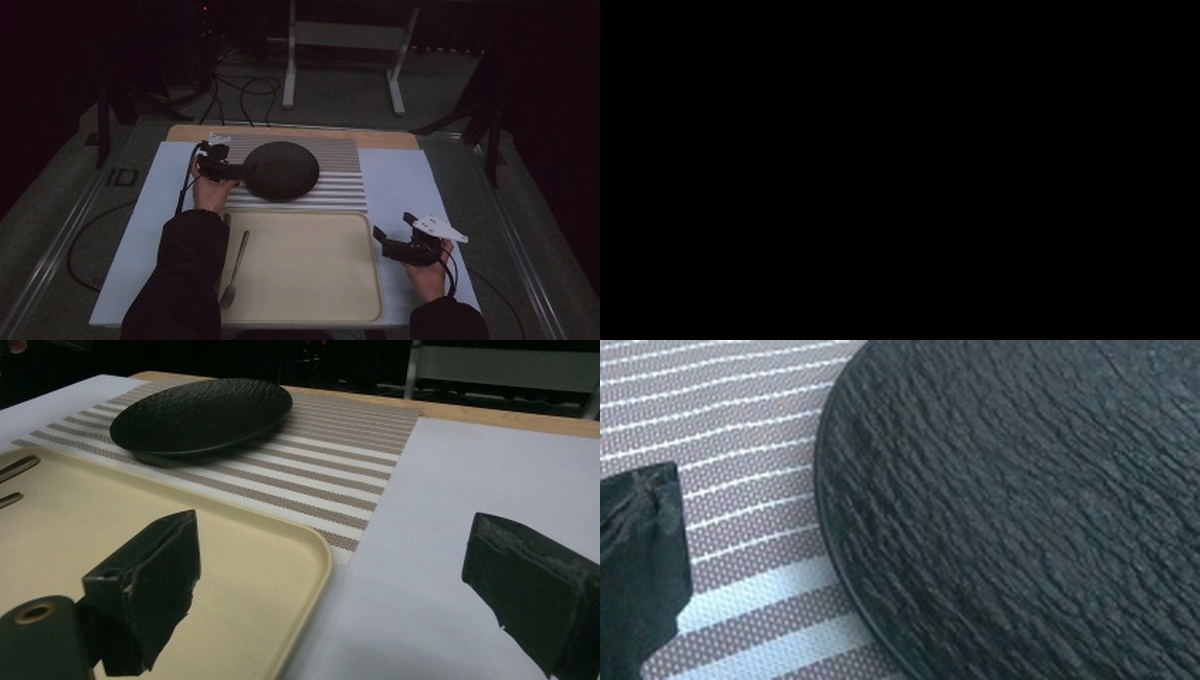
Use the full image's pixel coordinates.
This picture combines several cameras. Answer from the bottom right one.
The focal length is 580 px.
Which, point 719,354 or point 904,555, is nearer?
point 904,555

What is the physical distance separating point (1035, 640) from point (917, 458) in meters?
0.07

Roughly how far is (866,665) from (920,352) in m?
0.12

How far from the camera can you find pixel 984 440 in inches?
8.79

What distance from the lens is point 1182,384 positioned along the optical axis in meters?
0.25

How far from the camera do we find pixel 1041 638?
181 mm

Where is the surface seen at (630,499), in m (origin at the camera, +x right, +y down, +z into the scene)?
(-0.036, -0.002, 0.079)

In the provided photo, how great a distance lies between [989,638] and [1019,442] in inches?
3.29

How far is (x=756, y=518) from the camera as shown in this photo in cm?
20.5

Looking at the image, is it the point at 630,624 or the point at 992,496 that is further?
the point at 992,496

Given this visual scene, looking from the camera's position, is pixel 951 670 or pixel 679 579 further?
pixel 951 670

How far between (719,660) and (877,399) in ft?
0.34

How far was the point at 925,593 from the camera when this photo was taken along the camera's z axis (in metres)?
0.18

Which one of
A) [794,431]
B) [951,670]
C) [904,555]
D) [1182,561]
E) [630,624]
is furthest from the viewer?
[794,431]

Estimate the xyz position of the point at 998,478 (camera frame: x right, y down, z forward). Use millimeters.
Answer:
(36, -12, 215)

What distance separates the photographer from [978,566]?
0.19 m

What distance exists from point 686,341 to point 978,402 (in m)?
0.13

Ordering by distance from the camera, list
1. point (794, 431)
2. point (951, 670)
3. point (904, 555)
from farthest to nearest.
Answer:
point (794, 431)
point (904, 555)
point (951, 670)

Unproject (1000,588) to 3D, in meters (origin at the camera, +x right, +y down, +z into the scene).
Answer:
(0.033, 0.025, 0.190)

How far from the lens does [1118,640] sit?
0.19 m

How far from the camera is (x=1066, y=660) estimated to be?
0.18 m

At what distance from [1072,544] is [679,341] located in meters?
0.18

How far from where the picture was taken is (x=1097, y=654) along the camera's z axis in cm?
18.1
